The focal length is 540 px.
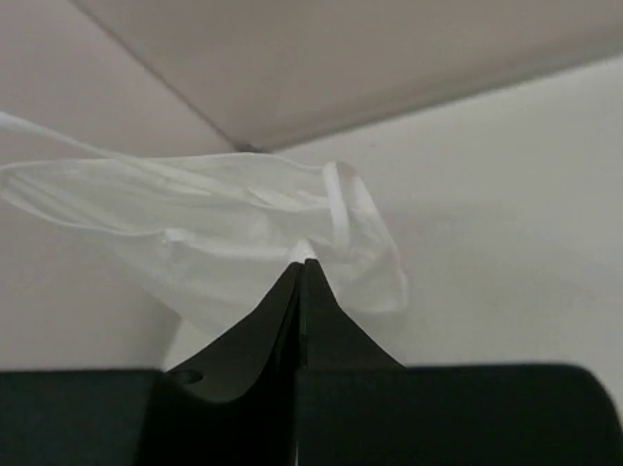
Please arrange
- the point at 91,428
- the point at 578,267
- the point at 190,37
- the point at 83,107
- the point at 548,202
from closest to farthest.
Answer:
the point at 91,428 < the point at 578,267 < the point at 548,202 < the point at 190,37 < the point at 83,107

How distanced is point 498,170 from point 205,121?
620 mm

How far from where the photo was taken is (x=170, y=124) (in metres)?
1.008

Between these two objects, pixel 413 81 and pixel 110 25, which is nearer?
pixel 413 81

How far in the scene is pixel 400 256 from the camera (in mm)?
646

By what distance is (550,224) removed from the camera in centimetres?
54.1

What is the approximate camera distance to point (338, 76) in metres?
0.803

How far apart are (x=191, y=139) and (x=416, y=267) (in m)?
0.592

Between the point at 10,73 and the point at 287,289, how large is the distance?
84.0 cm

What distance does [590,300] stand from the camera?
477mm

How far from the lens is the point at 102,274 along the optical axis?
2.895ft

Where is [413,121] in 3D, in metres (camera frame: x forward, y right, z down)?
(0.760, 0.146, -0.160)

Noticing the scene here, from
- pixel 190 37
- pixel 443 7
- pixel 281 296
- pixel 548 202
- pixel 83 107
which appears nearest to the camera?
pixel 281 296

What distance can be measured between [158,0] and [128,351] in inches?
21.88

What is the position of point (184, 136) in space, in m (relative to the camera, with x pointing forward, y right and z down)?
(1.028, -0.242, -0.185)

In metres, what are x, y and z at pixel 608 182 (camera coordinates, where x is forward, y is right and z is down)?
(0.523, 0.294, -0.049)

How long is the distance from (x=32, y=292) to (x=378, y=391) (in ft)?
2.858

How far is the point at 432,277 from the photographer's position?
0.600 m

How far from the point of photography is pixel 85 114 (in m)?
0.878

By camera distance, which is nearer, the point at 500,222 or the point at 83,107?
the point at 500,222

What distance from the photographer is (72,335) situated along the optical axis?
0.838m

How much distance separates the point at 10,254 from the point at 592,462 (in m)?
0.870

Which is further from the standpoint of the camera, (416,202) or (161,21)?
(161,21)
